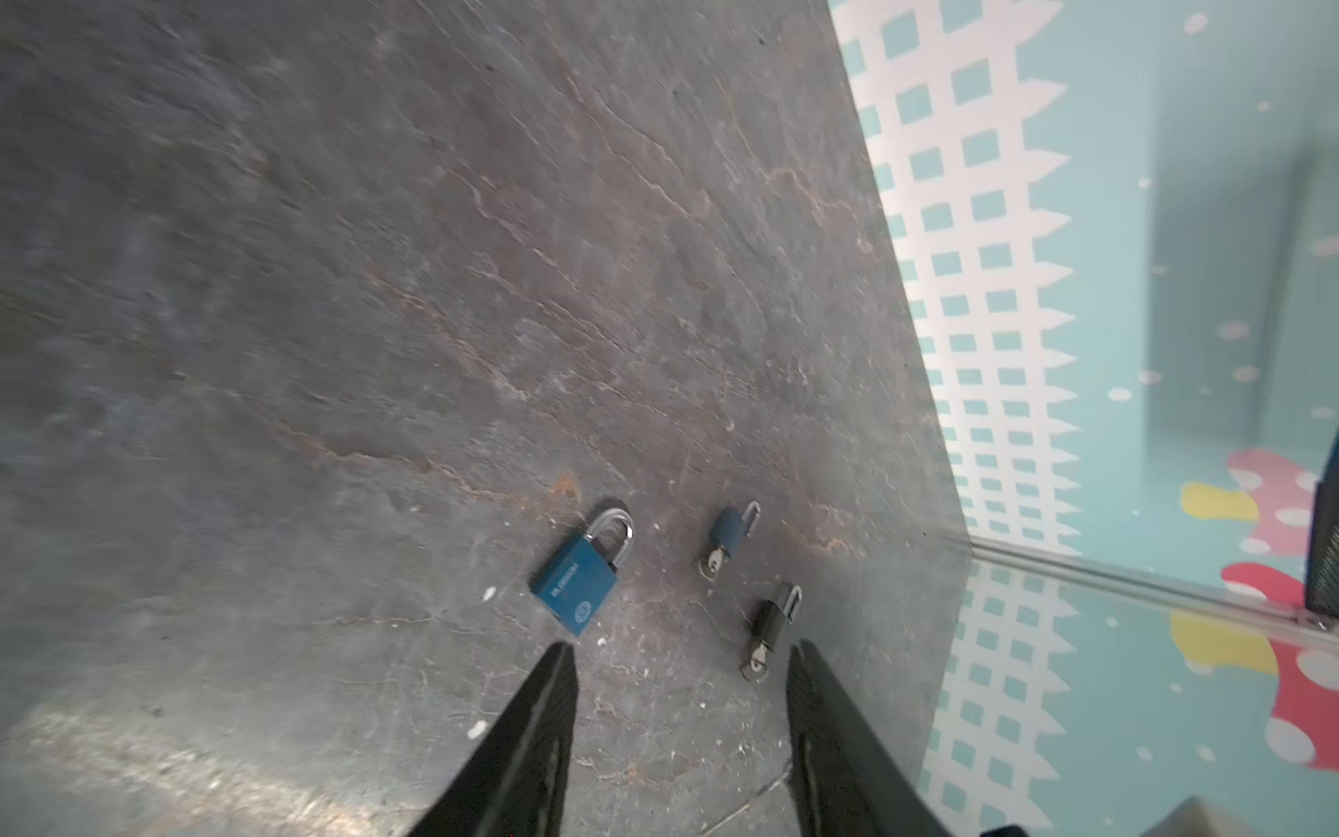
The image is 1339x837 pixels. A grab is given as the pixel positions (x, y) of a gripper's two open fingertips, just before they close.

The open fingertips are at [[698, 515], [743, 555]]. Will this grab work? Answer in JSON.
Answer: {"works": true}

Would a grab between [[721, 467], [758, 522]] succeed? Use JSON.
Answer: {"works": false, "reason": "slips"}

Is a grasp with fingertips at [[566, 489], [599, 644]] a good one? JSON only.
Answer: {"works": true}

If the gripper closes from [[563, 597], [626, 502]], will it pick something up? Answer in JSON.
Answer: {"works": false, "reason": "finger_hits_object"}

